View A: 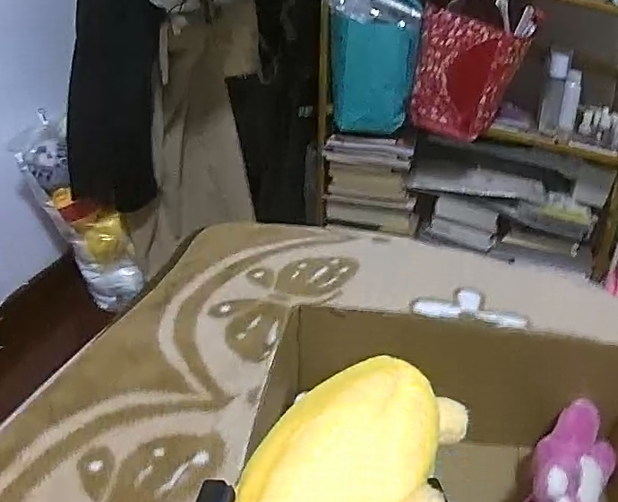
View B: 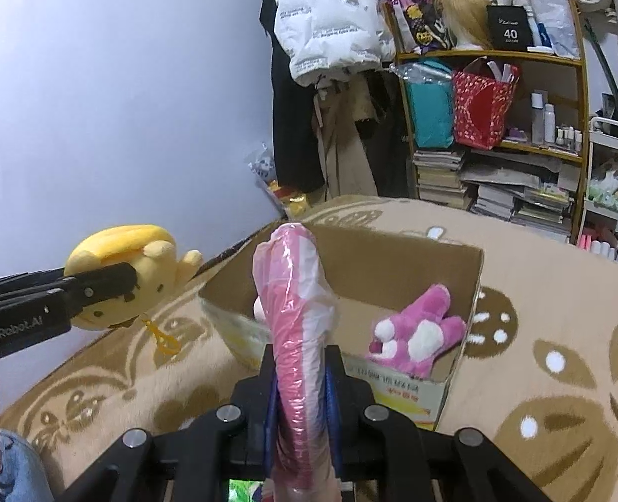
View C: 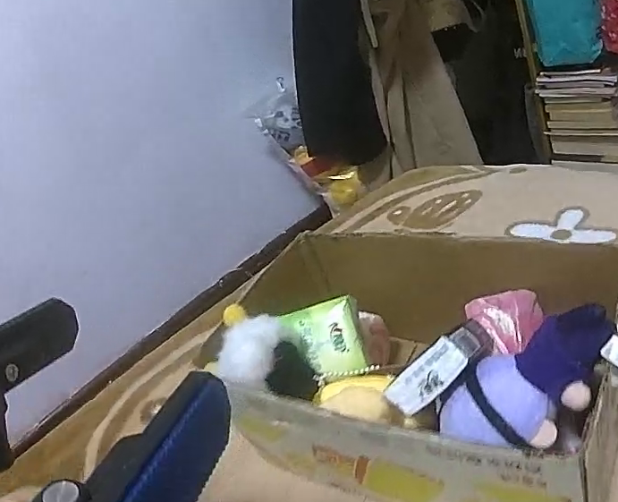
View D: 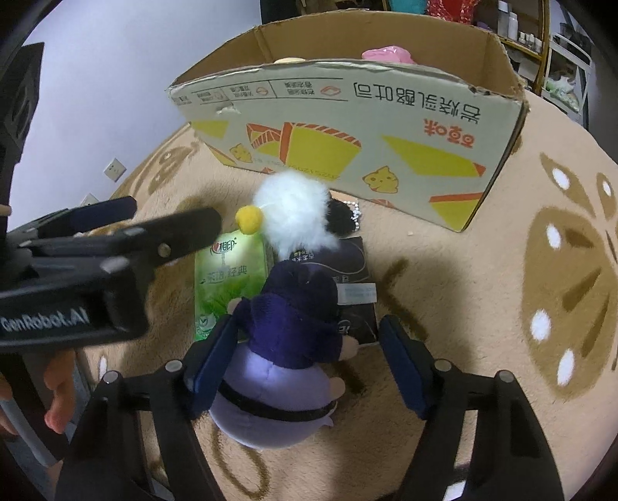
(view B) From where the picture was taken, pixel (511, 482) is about 4cm away.
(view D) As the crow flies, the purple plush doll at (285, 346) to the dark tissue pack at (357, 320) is 4cm.
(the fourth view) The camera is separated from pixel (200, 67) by 15cm.
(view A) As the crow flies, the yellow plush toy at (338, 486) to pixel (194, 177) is 119cm.
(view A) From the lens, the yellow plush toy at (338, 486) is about 9cm away.
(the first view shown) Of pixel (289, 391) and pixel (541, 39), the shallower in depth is pixel (289, 391).
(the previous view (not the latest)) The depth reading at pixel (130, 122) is 124cm.
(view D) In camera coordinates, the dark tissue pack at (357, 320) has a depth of 12cm.
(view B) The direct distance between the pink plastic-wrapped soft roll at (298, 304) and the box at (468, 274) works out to 23cm.
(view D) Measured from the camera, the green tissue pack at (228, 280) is 14cm away.
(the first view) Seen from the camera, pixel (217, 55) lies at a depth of 112cm.
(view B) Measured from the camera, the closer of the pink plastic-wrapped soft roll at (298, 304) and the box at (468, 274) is the pink plastic-wrapped soft roll.
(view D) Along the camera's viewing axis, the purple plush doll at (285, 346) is 10cm out.
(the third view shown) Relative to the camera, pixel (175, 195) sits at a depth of 134cm.
